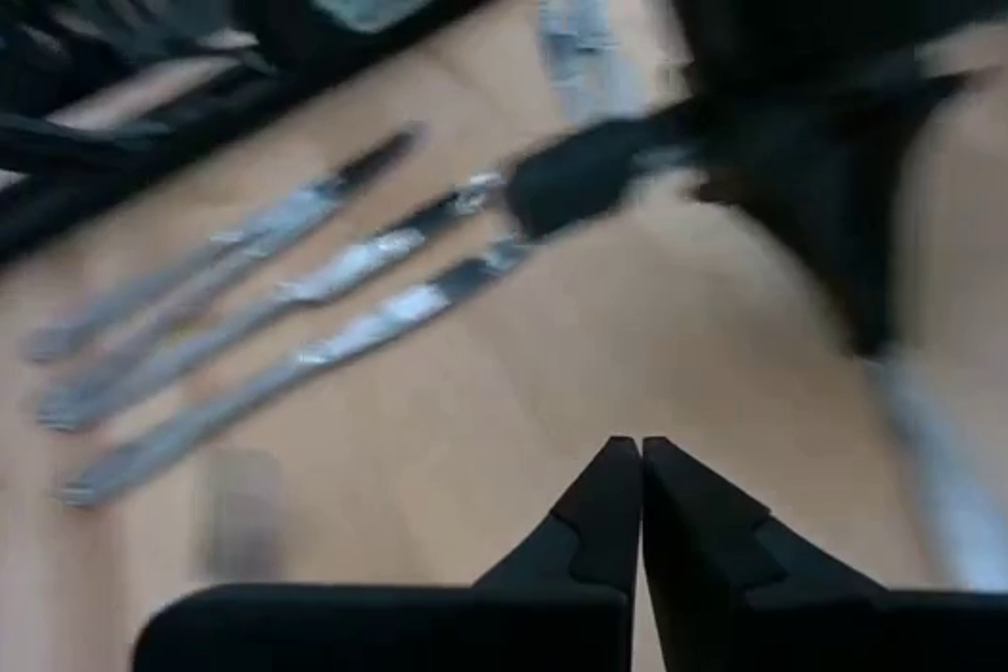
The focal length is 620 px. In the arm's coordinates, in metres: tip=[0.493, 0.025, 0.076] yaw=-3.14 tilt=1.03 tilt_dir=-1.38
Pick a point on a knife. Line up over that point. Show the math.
Knife: pixel (142, 458)
Spot straight below the gripper: (701, 584)
Offset right in the picture ≈ -0.219 m
Offset up in the picture ≈ 0.063 m
Picture right, in the arm's axes = (cos(yaw), sin(yaw)) = (cos(-3.14), sin(-3.14)) = (-1.000, -0.002)
Picture up, in the arm's axes = (-sin(yaw), cos(yaw)) = (0.002, -1.000)
Move = offset right * picture right + offset up * picture up = -0.219 * (-1.000, -0.002) + 0.063 * (0.002, -1.000) = (0.219, -0.063) m
Goal = tip + move = (0.493, 0.025) + (0.219, -0.063) = (0.712, -0.038) m
Length of the move = sqrt(0.219^2 + (-0.063)^2) = 0.228 m
Lined up already (within 0.02 m)? 0.228 >= 0.02, so no
